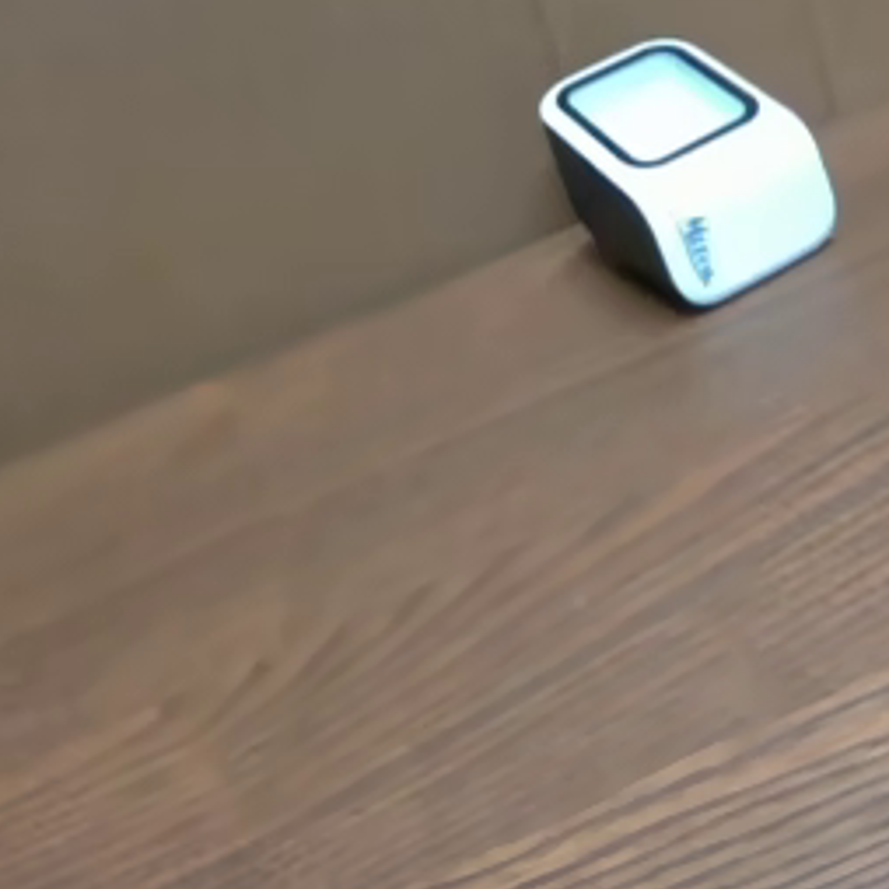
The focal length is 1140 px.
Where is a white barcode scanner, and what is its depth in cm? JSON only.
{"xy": [694, 176], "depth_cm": 49.3}
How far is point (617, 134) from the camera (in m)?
0.518
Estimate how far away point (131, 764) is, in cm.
37.5
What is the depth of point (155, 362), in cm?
63.4
